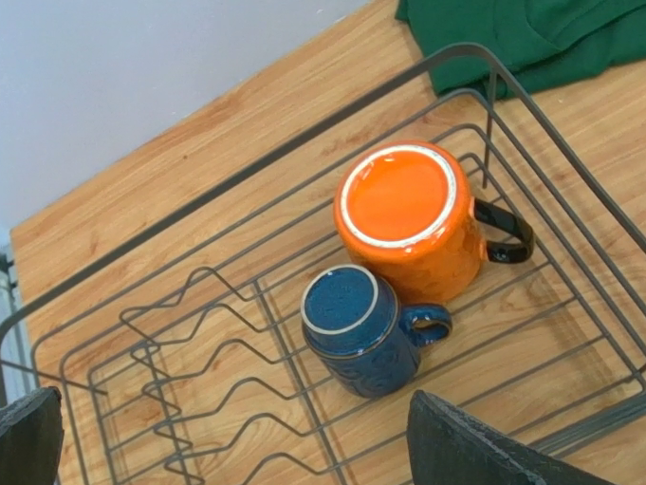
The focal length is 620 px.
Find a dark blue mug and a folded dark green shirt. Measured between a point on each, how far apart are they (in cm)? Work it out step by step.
Dark blue mug: at (360, 326), depth ≈ 36.3 cm
Folded dark green shirt: at (604, 18), depth ≈ 45.6 cm
Gap in the image plane ≈ 30.7 cm
Depth gap = 45.6 - 36.3 = 9.3 cm
Straight-line distance = √(gap in the image plane² + depth gap²) = √(30.7² + 9.3²) = 32.1 cm
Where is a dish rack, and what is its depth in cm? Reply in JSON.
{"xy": [609, 411], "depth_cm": 37.8}
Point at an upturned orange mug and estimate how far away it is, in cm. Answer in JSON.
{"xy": [409, 218], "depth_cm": 36.9}
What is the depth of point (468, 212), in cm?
36.3
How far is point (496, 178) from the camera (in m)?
0.47
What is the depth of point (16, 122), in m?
0.57
